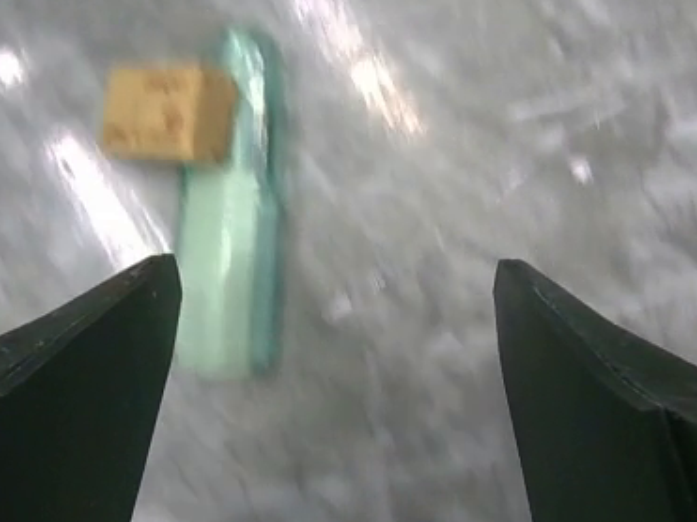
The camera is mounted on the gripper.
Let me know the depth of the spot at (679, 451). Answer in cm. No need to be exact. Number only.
7
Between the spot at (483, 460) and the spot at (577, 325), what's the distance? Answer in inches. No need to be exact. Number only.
4
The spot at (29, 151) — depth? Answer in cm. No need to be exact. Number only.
19
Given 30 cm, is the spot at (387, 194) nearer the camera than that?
Yes.
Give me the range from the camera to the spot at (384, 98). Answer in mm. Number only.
189
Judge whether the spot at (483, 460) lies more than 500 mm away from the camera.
No.
